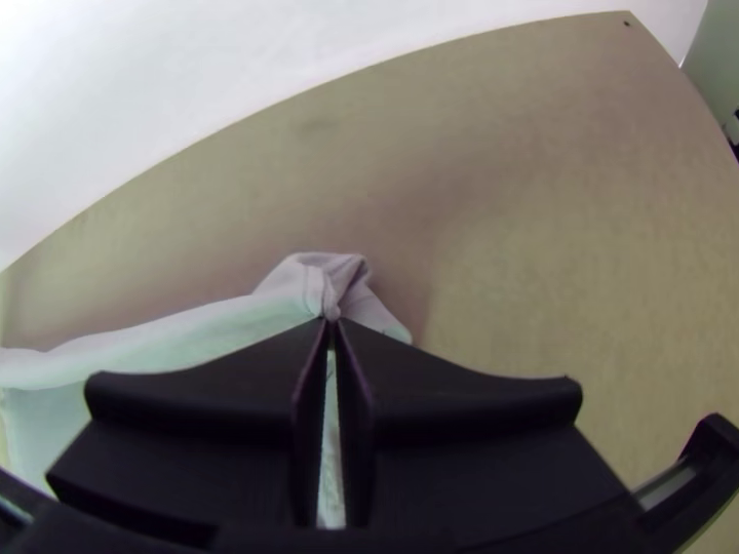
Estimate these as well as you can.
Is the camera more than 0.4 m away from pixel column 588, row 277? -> No.
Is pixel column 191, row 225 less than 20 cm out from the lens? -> No.
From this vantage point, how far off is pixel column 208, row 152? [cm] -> 25.8 cm.
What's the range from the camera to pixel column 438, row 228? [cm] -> 19.7 cm.
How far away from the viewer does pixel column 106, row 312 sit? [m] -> 0.254 m.
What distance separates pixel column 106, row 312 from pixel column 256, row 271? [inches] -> 6.7 in.
